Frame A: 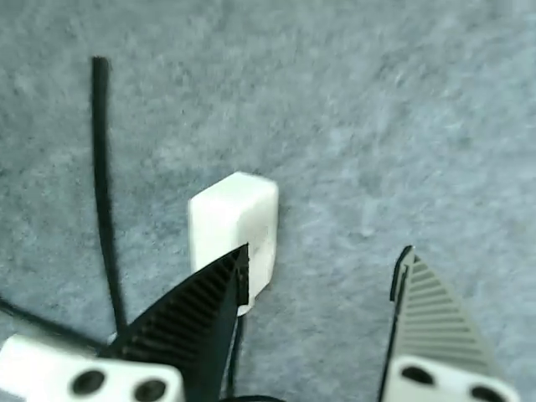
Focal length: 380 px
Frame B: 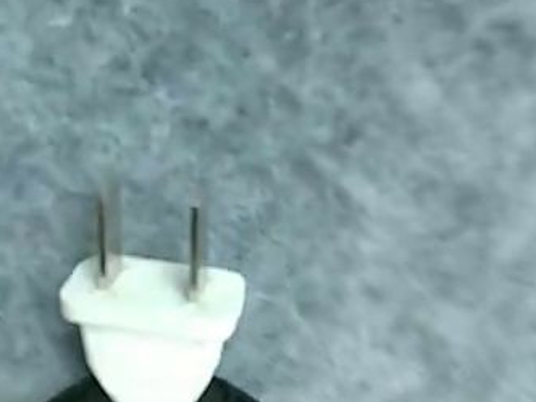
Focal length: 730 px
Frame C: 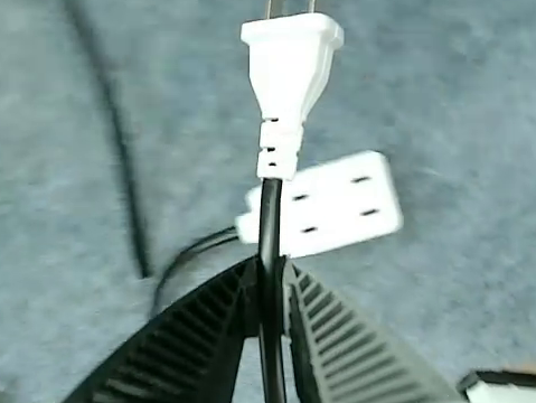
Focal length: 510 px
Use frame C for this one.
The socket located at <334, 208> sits 18 centimetres from the camera.
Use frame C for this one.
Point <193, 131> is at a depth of 18 centimetres.
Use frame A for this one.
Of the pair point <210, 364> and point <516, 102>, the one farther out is point <516, 102>.
